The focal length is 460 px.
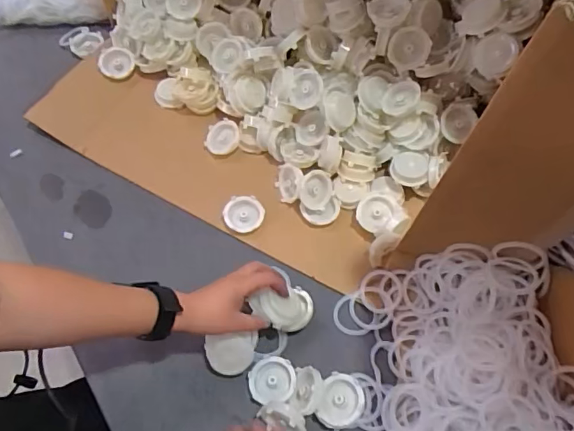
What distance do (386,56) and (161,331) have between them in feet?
1.625

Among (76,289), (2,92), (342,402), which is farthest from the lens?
(2,92)

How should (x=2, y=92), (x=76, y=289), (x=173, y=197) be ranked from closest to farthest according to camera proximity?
(x=76, y=289)
(x=173, y=197)
(x=2, y=92)

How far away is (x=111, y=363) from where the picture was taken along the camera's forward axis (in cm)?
59.6

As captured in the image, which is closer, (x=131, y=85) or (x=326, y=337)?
(x=326, y=337)

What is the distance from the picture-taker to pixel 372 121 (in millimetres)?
684

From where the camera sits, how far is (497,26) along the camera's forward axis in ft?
1.960

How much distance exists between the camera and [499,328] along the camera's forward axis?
549 millimetres

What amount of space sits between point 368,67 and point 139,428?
0.588 meters

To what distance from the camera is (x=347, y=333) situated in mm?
629

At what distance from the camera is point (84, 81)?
78.2 centimetres

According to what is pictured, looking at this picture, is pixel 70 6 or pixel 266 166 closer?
pixel 266 166

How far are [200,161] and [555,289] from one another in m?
0.526

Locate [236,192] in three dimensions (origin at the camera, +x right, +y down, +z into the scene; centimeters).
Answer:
(-7.7, -3.6, 71.6)

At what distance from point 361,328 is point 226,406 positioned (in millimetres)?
203

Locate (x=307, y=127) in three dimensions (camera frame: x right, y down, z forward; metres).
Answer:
(0.031, -0.137, 0.725)

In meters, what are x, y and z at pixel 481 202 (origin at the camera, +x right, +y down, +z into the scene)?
(0.204, -0.014, 0.488)

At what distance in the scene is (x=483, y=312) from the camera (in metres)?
0.562

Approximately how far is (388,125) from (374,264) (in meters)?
0.207

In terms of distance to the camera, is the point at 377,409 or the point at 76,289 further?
the point at 377,409

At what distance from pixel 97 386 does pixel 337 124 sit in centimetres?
48.3

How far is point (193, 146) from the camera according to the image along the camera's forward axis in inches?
29.52

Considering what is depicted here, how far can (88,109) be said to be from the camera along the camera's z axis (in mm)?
766
